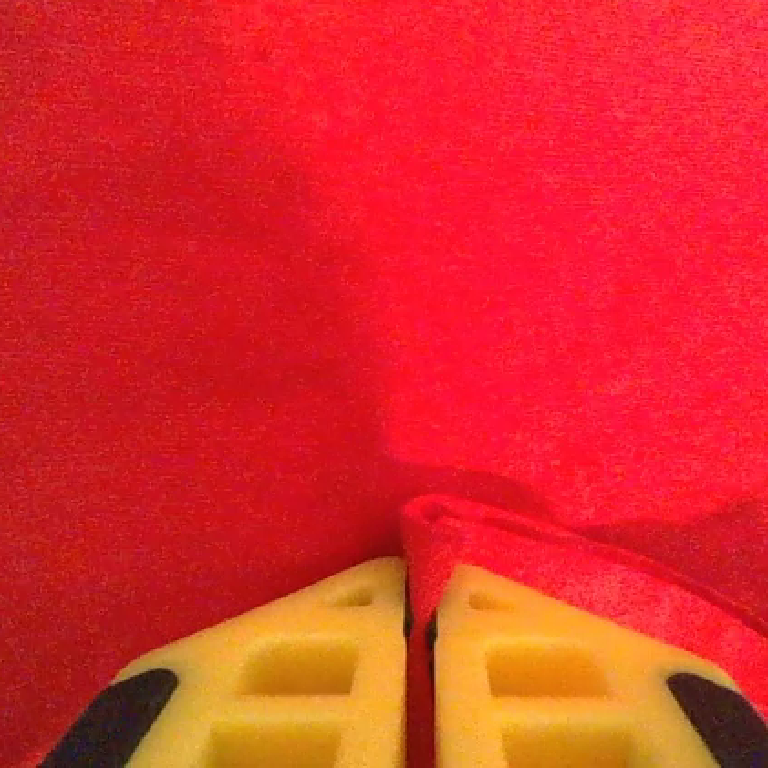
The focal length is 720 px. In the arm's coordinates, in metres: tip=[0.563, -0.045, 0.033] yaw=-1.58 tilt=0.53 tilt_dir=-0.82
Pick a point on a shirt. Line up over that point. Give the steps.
Shirt: pixel (429, 166)
Going straight down, the gripper lands at: (402, 575)
Error right in the picture ≈ 0.003 m
Error up in the picture ≈ 0.056 m
Picture right, in the arm's axes = (cos(yaw), sin(yaw)) = (cos(-1.58), sin(-1.58)) = (-0.009, -1.000)
Picture up, in the arm's axes = (-sin(yaw), cos(yaw)) = (1.000, -0.009)
Move = error right · picture right + error up · picture up = 0.003 · (-0.009, -1.000) + 0.056 · (1.000, -0.009) = (0.056, -0.004) m
Goal = tip + move = (0.563, -0.045) + (0.056, -0.004) = (0.619, -0.049) m
Distance to move = √(0.056² + (-0.004)²) = 0.056 m
Already lined up (within 0.02 m)? 0.056 ≥ 0.02, so no
